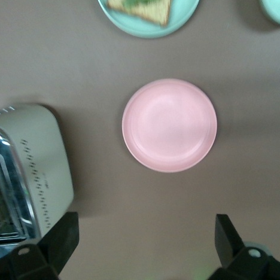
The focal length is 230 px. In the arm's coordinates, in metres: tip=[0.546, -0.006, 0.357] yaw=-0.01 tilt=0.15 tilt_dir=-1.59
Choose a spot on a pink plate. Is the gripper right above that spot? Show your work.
Pink plate: at (169, 125)
Going straight down, the gripper lands at: (157, 129)
Error right in the picture ≈ 0.026 m
Error up in the picture ≈ 0.007 m
Picture right, in the arm's axes = (cos(yaw), sin(yaw)) = (cos(-0.01), sin(-0.01)) = (1.000, -0.010)
Picture up, in the arm's axes = (-sin(yaw), cos(yaw)) = (0.010, 1.000)
Move = error right × picture right + error up × picture up = 0.026 × (1.000, -0.010) + 0.007 × (0.010, 1.000) = (0.026, 0.007) m
Target = tip + move = (0.546, -0.006) + (0.026, 0.007) = (0.572, 0.001) m
Length of the move = √(0.026² + 0.007²) = 0.027 m
Lined up (within 0.02 m)? 0.027 ≥ 0.02, so no
